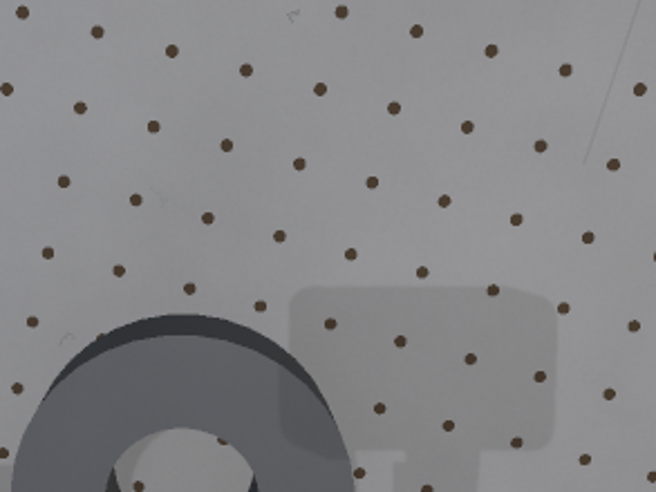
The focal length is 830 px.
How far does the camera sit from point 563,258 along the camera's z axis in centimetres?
19.1

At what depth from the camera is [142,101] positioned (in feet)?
0.567

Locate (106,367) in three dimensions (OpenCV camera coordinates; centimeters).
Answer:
(-4.4, 2.4, 16.1)

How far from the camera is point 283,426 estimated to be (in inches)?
6.60

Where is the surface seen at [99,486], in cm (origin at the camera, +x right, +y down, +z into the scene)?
(-4.6, 5.0, 16.4)

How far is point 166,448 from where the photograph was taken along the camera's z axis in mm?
184

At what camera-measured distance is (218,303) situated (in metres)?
0.181

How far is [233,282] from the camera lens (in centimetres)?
18.1

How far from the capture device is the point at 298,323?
0.606ft

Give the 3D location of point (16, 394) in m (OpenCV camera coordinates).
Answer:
(-0.070, 0.034, 0.177)

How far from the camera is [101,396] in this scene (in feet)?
0.529

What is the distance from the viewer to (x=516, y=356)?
0.633ft
